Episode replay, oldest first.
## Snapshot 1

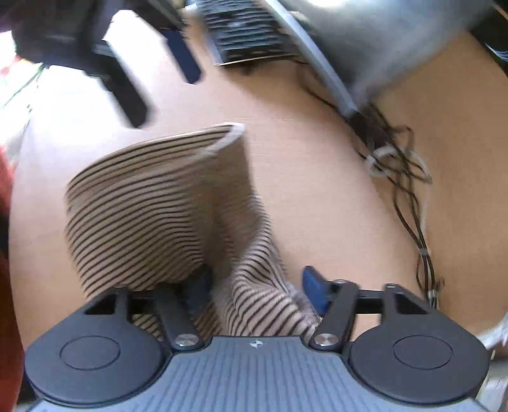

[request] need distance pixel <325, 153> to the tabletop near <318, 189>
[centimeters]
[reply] Roughly 7.2 centimetres in a straight line.
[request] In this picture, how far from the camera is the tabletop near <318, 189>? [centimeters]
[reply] About 29.4 centimetres from the camera.
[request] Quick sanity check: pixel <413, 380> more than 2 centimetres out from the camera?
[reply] Yes.
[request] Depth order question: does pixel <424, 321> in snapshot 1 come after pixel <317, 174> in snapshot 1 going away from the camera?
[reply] No.
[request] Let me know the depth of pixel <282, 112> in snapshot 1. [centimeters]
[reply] Around 32.7 centimetres.
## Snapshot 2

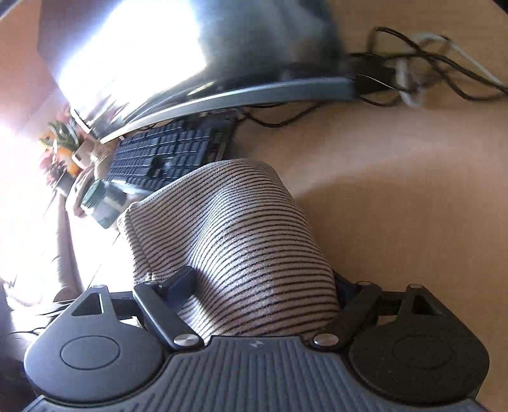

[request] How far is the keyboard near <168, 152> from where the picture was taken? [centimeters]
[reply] 33.0 centimetres, roughly.
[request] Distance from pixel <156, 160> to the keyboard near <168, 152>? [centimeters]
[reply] Roughly 3.2 centimetres in a straight line.
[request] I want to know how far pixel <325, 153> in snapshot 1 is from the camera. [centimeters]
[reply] Around 32.9 centimetres.
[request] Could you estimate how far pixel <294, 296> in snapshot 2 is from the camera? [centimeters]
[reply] About 9.8 centimetres from the camera.
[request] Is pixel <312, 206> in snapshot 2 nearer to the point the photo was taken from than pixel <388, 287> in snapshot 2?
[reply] No.
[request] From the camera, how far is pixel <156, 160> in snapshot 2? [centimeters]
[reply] Pixel <156, 160> in snapshot 2 sits about 34.6 centimetres away.
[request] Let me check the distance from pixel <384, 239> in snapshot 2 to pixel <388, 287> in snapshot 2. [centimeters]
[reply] Roughly 3.7 centimetres.
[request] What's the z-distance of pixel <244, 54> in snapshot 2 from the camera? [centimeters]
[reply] Estimated at 17.3 centimetres.
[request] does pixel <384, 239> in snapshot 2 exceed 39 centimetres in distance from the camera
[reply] No.
